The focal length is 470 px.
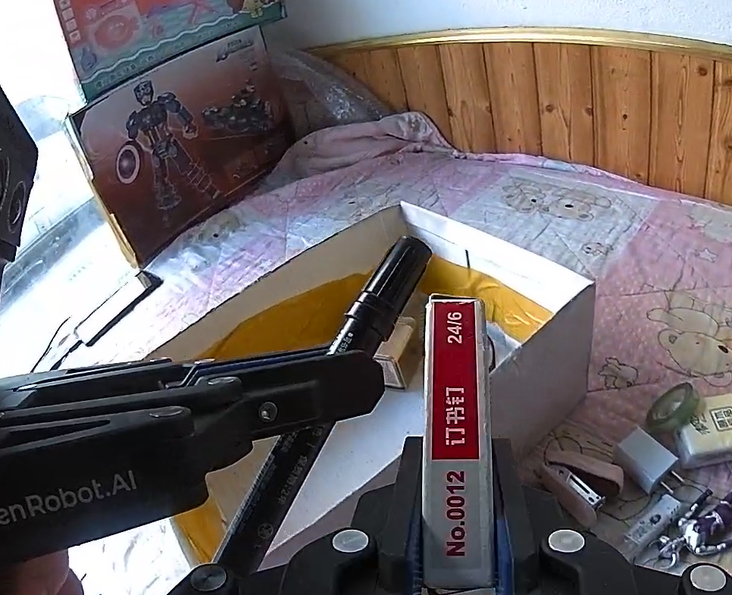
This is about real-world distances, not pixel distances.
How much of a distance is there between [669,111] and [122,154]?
0.892 metres

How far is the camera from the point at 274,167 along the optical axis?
3.260ft

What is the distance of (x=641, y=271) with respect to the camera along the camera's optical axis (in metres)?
0.453

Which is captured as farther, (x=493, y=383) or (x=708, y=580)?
(x=493, y=383)

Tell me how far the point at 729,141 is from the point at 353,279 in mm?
535

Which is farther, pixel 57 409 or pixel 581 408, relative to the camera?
pixel 581 408

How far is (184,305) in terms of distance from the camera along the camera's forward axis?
66.2cm

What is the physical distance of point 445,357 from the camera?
105 mm

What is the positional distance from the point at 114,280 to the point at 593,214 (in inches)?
33.31

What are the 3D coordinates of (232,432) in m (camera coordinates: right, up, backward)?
(-0.031, -0.029, -0.099)

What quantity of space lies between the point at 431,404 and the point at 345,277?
0.354 metres

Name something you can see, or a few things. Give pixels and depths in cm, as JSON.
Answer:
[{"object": "white charger", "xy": [645, 458], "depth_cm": 27.3}, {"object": "small packet", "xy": [720, 427], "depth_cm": 26.0}, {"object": "pink stapler", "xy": [576, 476], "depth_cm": 28.8}, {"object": "tape roll", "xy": [671, 404], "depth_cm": 29.7}]

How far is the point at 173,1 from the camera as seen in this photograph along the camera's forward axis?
0.724 m

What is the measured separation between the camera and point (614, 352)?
1.246 ft

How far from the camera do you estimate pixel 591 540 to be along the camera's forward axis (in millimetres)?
70

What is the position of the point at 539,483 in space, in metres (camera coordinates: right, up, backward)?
(0.124, -0.137, -0.305)

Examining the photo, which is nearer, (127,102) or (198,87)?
(127,102)

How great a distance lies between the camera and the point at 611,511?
270 millimetres
